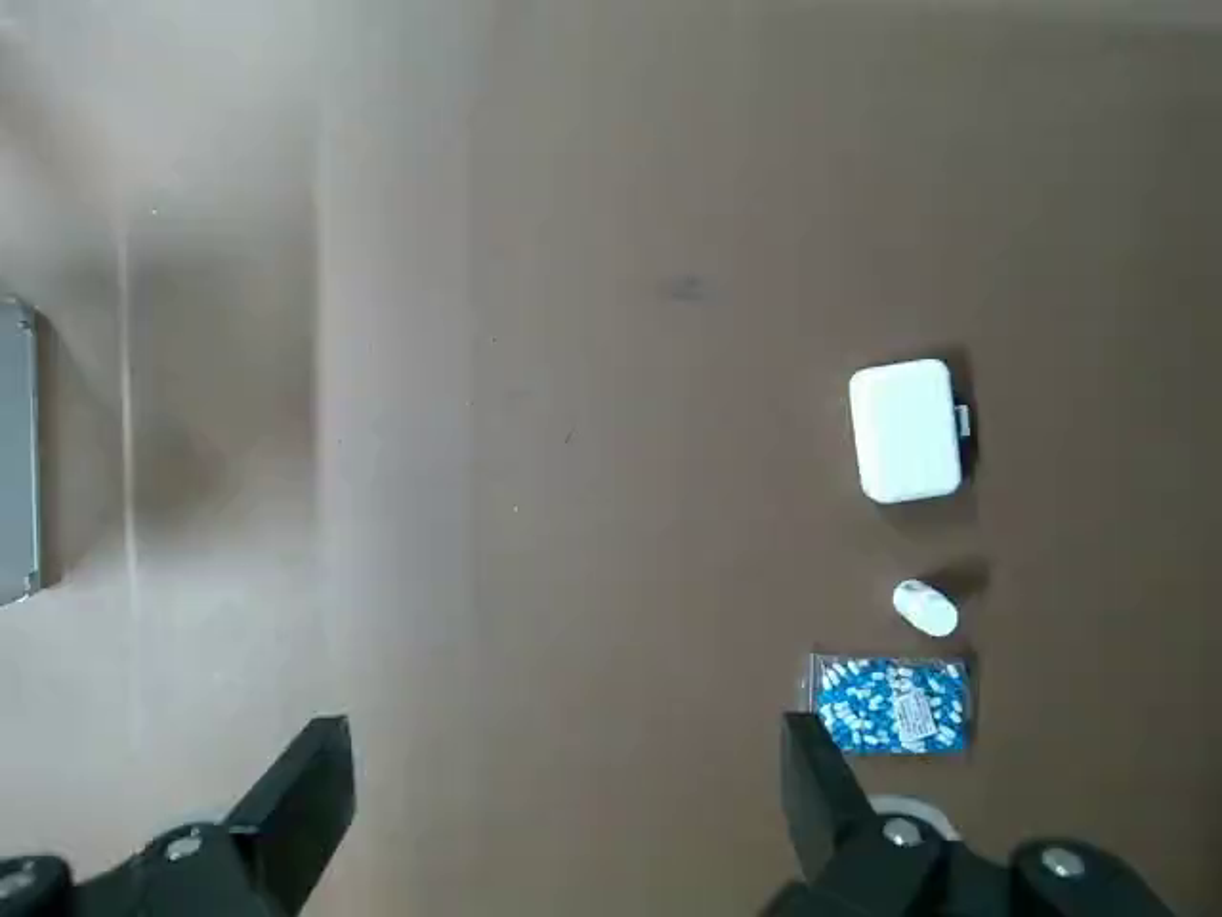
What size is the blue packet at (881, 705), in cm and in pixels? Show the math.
Real span ≈ 13.6 cm
Edges: (811, 702), (971, 709)
Span in the image = √((971 − 811)² + (709 − 702)²) = 160 px
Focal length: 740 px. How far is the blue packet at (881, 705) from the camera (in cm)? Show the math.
Depth = focal length × real span ÷ span in the image = 740 × 13.6 ÷ 160 = 62.9 cm
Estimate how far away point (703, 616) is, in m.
0.628
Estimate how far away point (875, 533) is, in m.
0.620
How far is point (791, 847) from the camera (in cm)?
64.3
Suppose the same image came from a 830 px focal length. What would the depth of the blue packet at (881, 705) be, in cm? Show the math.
Depth = focal length × real span ÷ span in the image = 830 × 13.6 ÷ 160 = 70.5 cm
